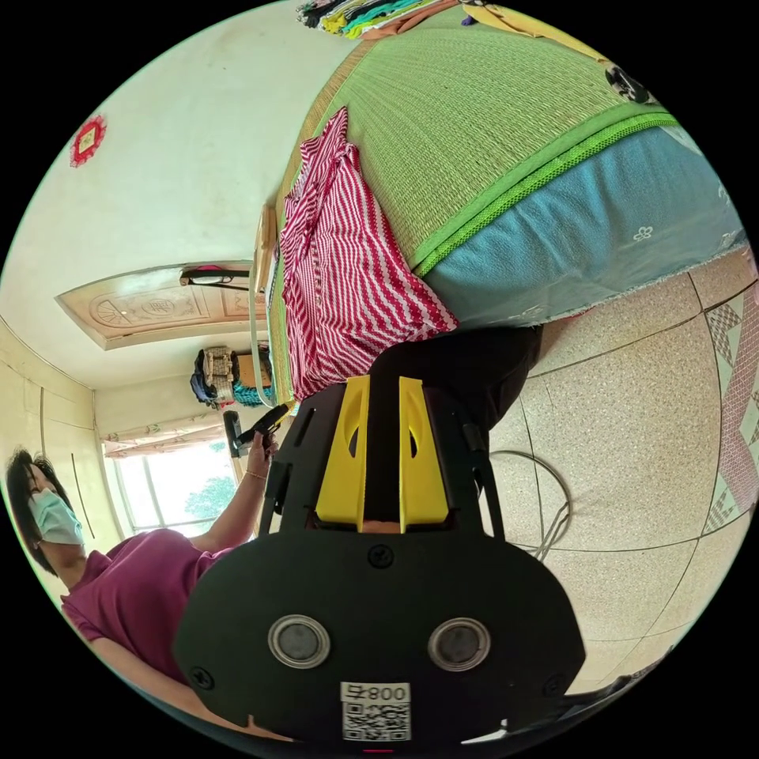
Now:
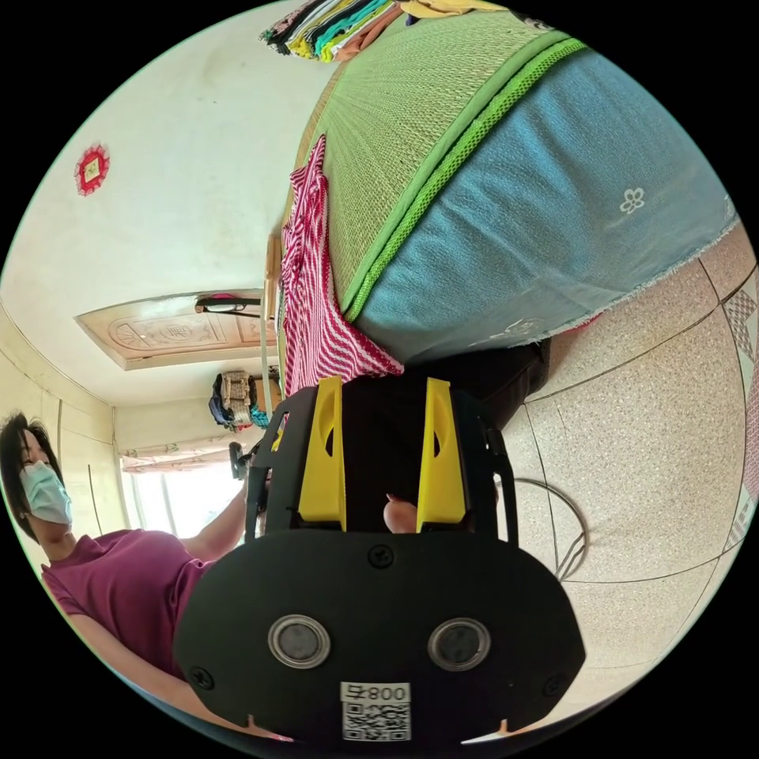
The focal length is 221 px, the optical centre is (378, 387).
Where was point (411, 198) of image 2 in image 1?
[492, 198]
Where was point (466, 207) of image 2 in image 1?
[534, 217]
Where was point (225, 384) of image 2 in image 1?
[207, 360]
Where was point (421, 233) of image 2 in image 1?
[492, 228]
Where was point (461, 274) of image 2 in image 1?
[514, 265]
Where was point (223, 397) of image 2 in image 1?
[205, 373]
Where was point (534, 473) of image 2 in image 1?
[521, 446]
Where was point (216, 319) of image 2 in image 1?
[200, 291]
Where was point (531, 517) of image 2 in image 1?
[518, 487]
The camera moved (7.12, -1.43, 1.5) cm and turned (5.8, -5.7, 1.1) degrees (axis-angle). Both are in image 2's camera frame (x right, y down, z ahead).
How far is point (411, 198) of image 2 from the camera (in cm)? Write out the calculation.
Match in image 1: (492, 198)
Lens distortion: too large to triangulate
Depth: about 10.1 cm
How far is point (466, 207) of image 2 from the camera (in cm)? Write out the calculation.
Match in image 1: (534, 217)
Lens distortion: too large to triangulate
Depth: about 9.1 cm
